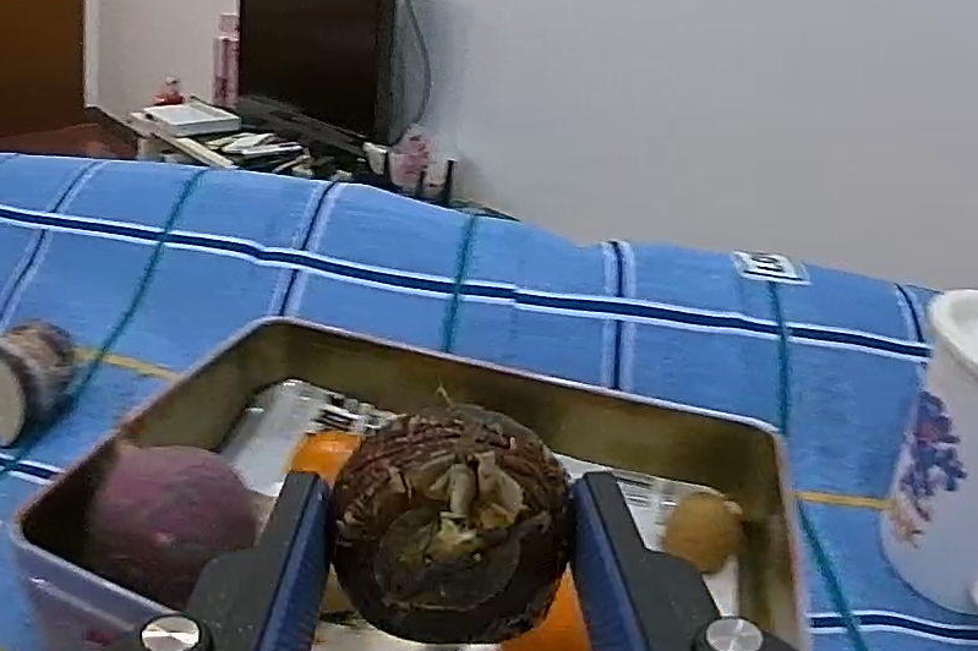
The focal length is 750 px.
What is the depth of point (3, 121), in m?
3.831
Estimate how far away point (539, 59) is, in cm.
155.0
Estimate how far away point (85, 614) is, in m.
0.157
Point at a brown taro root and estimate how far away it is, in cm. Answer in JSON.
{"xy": [452, 502], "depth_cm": 10.5}
